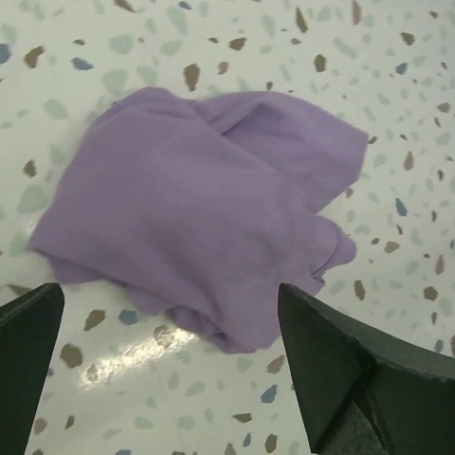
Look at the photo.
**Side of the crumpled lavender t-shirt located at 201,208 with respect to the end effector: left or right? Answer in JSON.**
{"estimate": "right"}

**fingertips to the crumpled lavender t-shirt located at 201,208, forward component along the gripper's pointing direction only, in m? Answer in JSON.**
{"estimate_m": 0.081}

